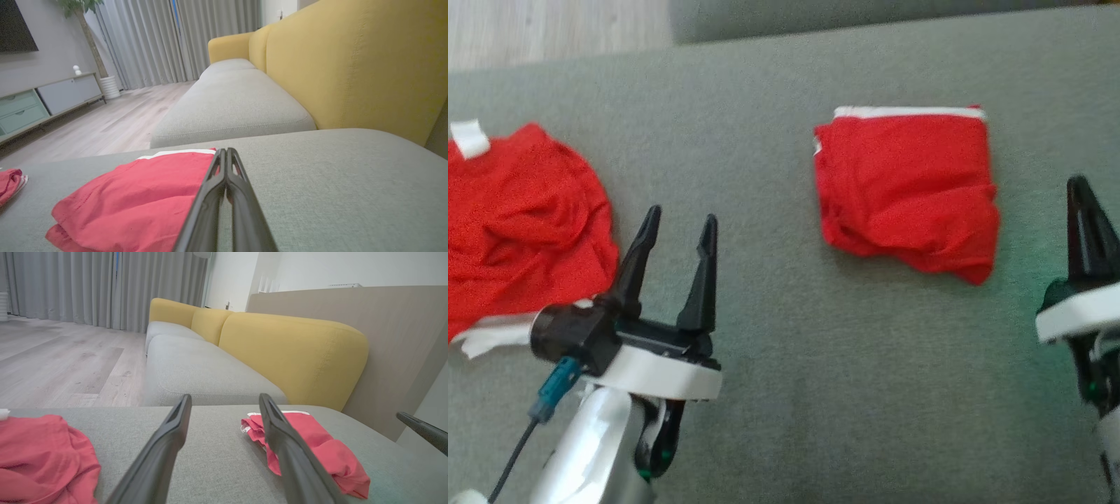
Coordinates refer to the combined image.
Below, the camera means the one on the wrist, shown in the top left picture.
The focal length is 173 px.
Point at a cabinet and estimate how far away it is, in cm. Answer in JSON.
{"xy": [66, 93], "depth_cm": 202.9}
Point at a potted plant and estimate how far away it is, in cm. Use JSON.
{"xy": [109, 86], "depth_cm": 278.8}
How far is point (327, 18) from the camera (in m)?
0.48
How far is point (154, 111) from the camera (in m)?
1.93
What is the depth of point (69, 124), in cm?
200.3
